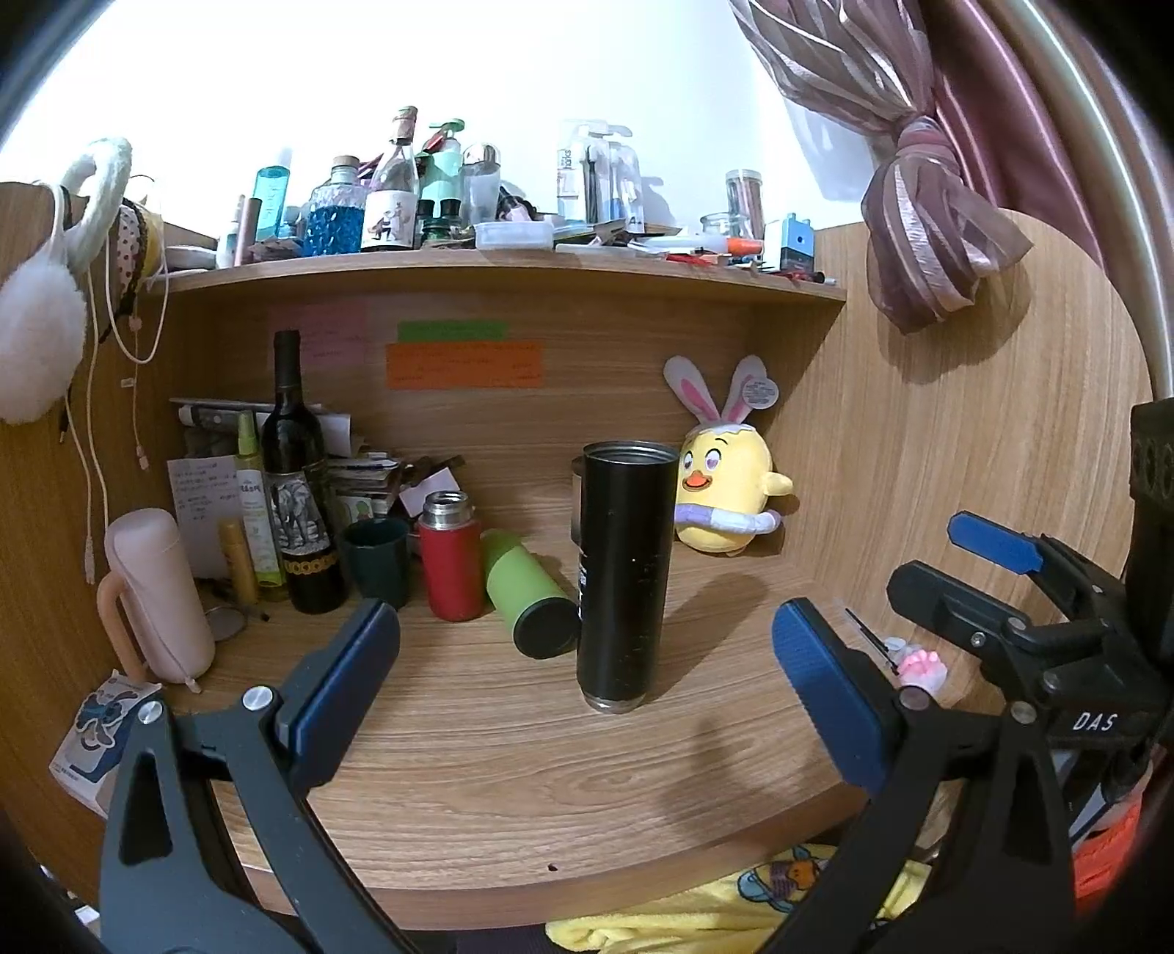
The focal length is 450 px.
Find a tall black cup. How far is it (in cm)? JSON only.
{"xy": [629, 478], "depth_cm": 26.5}
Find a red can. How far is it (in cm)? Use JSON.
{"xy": [450, 531], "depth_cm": 40.4}
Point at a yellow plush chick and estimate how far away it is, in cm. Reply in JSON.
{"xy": [727, 472], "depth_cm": 55.5}
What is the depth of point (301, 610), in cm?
40.7
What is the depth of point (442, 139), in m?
0.412
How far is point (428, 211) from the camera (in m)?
0.397
